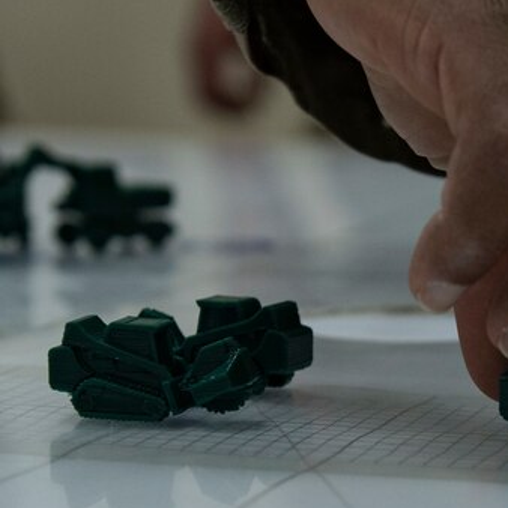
How far is pixel (241, 462) from the pile of green plastic models at (178, 359)?
1) 80 millimetres 2) 20 millimetres 3) 40 millimetres 4) 10 millimetres
3
Find the distance between the pile of green plastic models at (178, 359) and the camera.
1) 145 millimetres 2) 269 millimetres 3) 502 millimetres 4) 934 millimetres
3
What distance is pixel (167, 400) from the camera at?
1) 494 millimetres 2) 3315 millimetres 3) 932 millimetres 4) 1758 millimetres
1
Q: distance between pixel (167, 400) and pixel (184, 462)?
1) 28 millimetres 2) 43 millimetres 3) 68 millimetres
1
Depth of pixel (184, 462) from the viewer?
1) 470 millimetres 2) 1230 millimetres 3) 760 millimetres 4) 291 millimetres
1
What's the distance from my viewpoint to pixel (241, 462)?
1) 691 millimetres 2) 320 millimetres 3) 470 millimetres
3
Tell me how far into the scene pixel (211, 359) sits, measured from the camera.
1) 303 millimetres 2) 497 millimetres 3) 1333 millimetres 4) 814 millimetres
2
